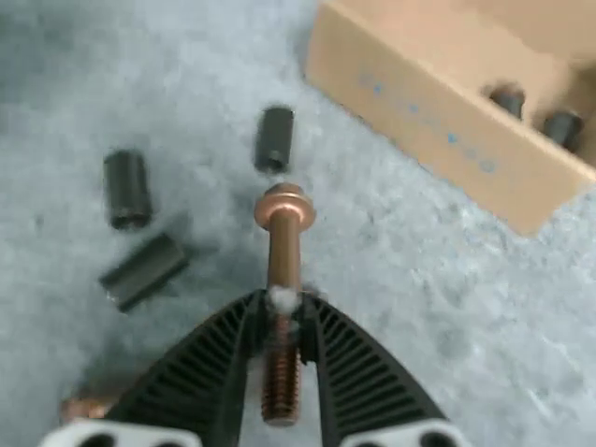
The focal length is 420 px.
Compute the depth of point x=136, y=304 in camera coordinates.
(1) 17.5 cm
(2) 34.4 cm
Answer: 1
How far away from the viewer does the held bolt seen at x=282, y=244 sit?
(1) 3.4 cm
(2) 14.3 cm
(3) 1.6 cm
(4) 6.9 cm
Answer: 2
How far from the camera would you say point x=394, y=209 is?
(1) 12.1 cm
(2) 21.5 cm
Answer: 2
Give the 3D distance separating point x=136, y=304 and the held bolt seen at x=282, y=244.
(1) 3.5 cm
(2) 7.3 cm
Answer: 2
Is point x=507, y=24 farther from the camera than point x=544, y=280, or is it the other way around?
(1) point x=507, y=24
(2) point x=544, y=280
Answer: 1
